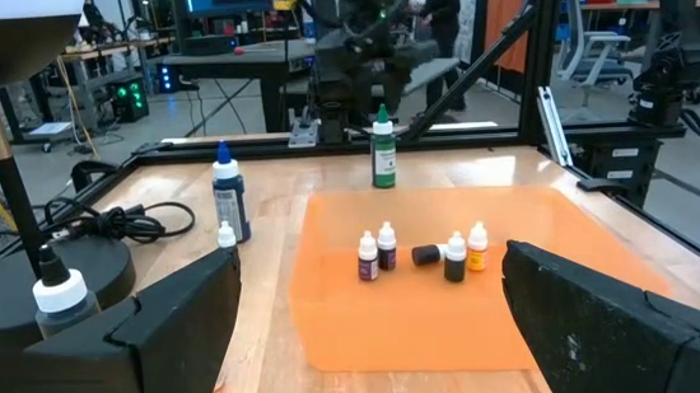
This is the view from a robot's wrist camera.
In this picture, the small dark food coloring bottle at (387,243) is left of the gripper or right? Right, that's it.
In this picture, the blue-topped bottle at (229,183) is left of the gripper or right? Left, that's it.
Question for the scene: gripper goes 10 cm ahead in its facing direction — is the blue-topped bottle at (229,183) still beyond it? yes
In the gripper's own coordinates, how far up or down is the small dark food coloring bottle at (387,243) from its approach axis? The gripper's vertical error to the small dark food coloring bottle at (387,243), expressed in its own frame, is 5.5 in down.
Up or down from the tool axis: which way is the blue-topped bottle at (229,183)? In the gripper's frame, the vertical direction toward the blue-topped bottle at (229,183) is down.
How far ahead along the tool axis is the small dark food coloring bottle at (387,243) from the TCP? The small dark food coloring bottle at (387,243) is 10.5 in ahead.
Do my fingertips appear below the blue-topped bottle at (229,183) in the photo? Yes.
